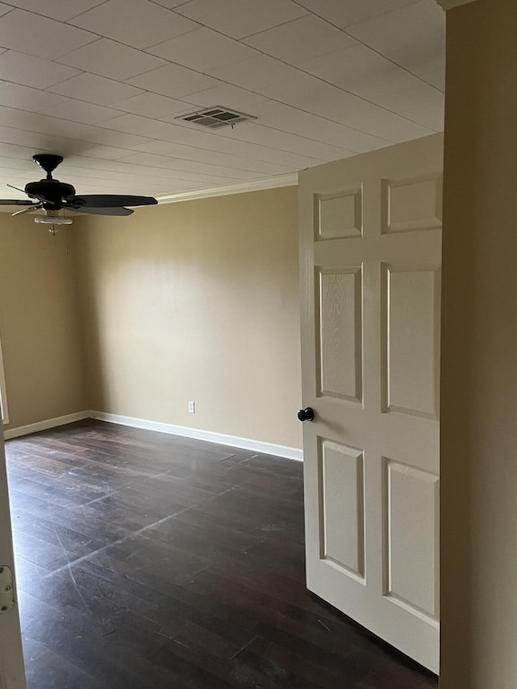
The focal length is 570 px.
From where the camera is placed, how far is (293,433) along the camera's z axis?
515 centimetres

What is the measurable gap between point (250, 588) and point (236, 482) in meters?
1.61

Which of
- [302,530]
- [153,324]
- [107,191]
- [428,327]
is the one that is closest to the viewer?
[428,327]

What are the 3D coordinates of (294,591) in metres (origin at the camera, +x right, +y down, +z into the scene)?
(0.19, 1.30, 2.95)

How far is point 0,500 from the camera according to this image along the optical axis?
103 centimetres

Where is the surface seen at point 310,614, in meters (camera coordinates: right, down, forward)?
(0.25, 1.32, 2.75)

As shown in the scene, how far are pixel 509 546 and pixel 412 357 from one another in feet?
2.89

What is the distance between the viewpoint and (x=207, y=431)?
5.85 m

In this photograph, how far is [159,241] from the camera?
6.00 m

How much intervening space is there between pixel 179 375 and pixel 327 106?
3755mm

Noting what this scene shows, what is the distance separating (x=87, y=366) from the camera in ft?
23.2

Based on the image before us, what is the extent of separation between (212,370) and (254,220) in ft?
5.09

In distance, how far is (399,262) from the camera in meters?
2.28

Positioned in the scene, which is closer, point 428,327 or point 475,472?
point 475,472

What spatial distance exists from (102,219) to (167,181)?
198cm

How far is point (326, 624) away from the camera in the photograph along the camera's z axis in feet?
8.74

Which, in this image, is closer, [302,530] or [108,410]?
[302,530]

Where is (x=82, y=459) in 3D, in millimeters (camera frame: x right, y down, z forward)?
(-1695, 1107, 5426)

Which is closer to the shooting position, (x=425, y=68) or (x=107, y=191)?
(x=425, y=68)

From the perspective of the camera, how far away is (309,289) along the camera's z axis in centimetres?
273

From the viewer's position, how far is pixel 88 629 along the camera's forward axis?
2.70 meters

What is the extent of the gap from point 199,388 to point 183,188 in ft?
6.54

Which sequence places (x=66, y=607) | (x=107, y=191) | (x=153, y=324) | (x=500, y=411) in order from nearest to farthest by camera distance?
(x=500, y=411) < (x=66, y=607) < (x=107, y=191) < (x=153, y=324)
